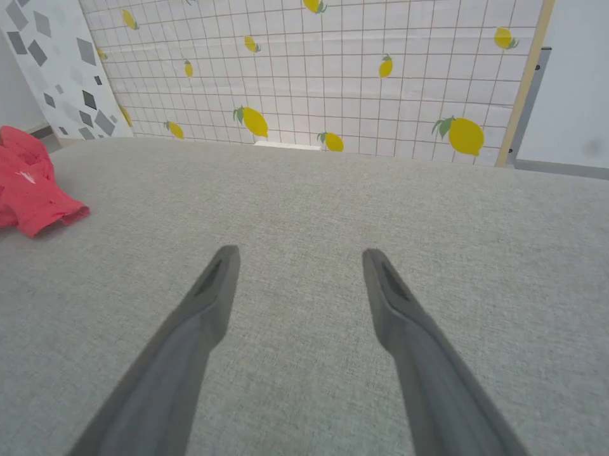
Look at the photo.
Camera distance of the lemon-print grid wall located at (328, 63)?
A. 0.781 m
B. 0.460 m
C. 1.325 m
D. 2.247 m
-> A
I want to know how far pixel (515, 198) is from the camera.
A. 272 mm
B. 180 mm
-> A
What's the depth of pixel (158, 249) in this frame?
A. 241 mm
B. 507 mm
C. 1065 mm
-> A
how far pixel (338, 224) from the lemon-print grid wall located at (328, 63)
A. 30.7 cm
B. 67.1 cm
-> B
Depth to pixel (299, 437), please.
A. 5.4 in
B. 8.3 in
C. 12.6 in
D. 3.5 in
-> A
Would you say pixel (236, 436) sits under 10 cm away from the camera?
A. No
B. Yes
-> A
